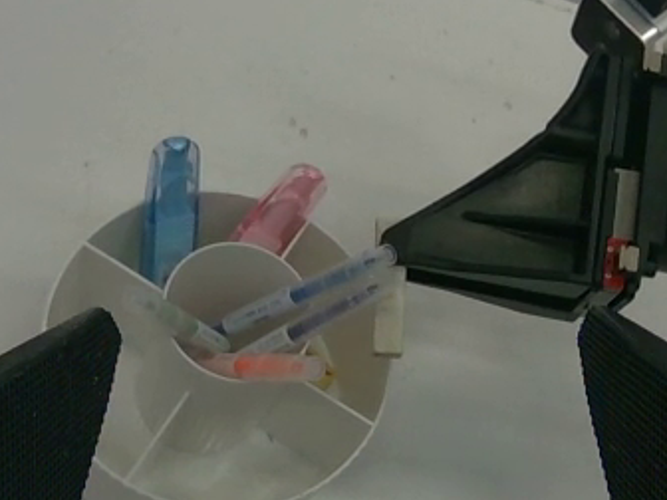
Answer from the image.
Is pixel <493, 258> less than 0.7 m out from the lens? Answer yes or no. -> Yes.
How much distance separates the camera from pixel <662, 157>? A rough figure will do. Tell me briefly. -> The estimated depth of pixel <662, 157> from the camera is 0.28 m.
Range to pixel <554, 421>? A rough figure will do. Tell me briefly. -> Pixel <554, 421> is at a depth of 0.47 m.
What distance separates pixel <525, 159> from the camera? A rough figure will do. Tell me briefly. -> Relative to the camera, pixel <525, 159> sits at a depth of 0.30 m.
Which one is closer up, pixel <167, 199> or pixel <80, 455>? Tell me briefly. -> Of pixel <167, 199> and pixel <80, 455>, the camera is closer to pixel <80, 455>.
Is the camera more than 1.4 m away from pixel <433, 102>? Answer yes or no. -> No.
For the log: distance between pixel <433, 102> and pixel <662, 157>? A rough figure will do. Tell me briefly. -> Going straight from pixel <433, 102> to pixel <662, 157> covers 0.32 m.
